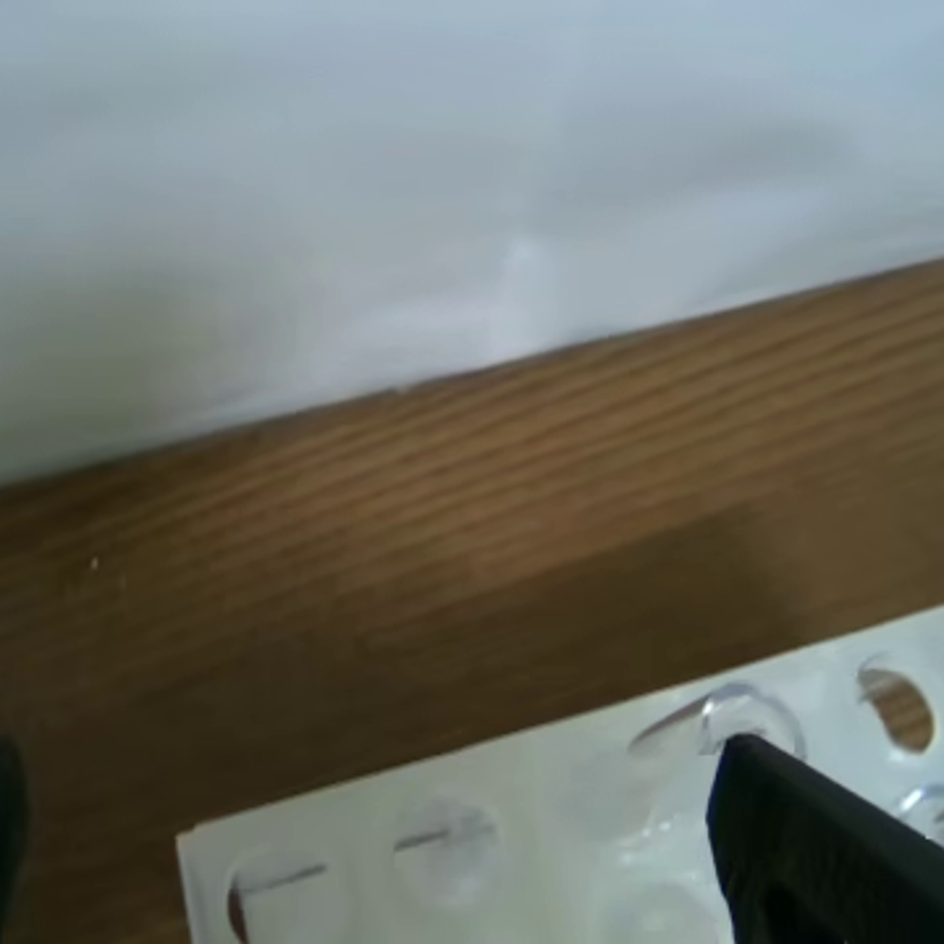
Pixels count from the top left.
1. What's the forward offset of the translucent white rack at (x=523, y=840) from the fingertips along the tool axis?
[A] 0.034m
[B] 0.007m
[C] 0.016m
A
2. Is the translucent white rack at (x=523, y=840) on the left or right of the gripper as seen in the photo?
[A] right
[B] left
A
